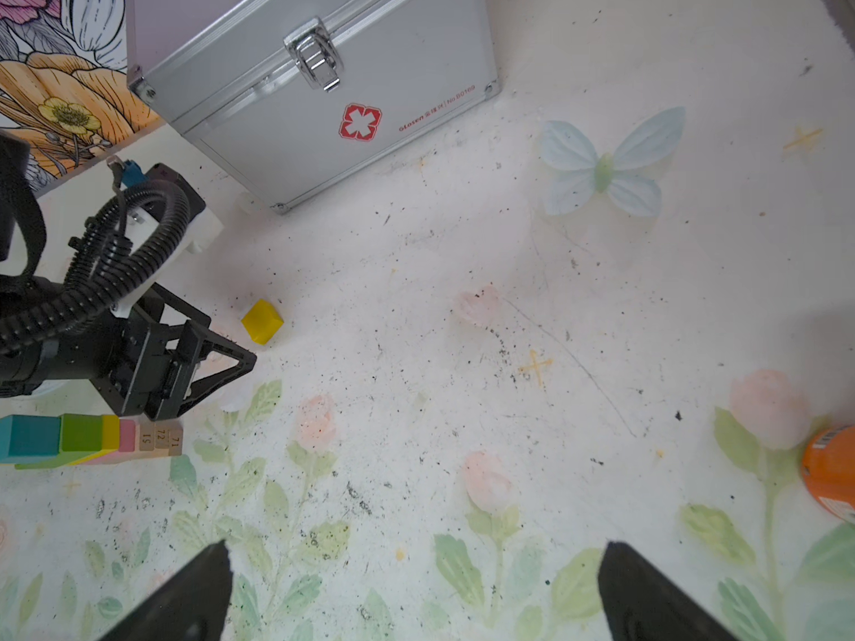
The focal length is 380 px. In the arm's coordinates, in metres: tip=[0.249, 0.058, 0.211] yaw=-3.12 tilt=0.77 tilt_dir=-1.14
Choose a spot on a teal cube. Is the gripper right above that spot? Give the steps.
Teal cube: at (22, 437)
Where the gripper would land: (510, 481)
Gap right in the picture ≈ -0.343 m
Gap up in the picture ≈ 0.031 m
Picture right, in the arm's axes = (cos(yaw), sin(yaw)) = (cos(-3.12), sin(-3.12)) = (-1.000, -0.022)
Picture up, in the arm's axes = (-sin(yaw), cos(yaw)) = (0.022, -1.000)
Move = gap right * picture right + gap up * picture up = -0.343 * (-1.000, -0.022) + 0.031 * (0.022, -1.000) = (0.344, -0.023) m
Goal = tip + move = (0.249, 0.058) + (0.344, -0.023) = (0.593, 0.035) m
Length of the move = sqrt(0.344^2 + (-0.023)^2) = 0.345 m
Lined up (within 0.02 m)? 0.345 >= 0.02, so no
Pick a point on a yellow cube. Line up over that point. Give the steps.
Yellow cube: at (263, 320)
Where the gripper would land: (510, 481)
Gap right in the picture ≈ -0.229 m
Gap up in the picture ≈ 0.136 m
Picture right, in the arm's axes = (cos(yaw), sin(yaw)) = (cos(-3.12), sin(-3.12)) = (-1.000, -0.022)
Picture up, in the arm's axes = (-sin(yaw), cos(yaw)) = (0.022, -1.000)
Move = gap right * picture right + gap up * picture up = -0.229 * (-1.000, -0.022) + 0.136 * (0.022, -1.000) = (0.232, -0.131) m
Goal = tip + move = (0.249, 0.058) + (0.232, -0.131) = (0.481, -0.073) m
Length of the move = sqrt(0.232^2 + (-0.131)^2) = 0.266 m
Already lined up (within 0.02 m)? 0.266 >= 0.02, so no
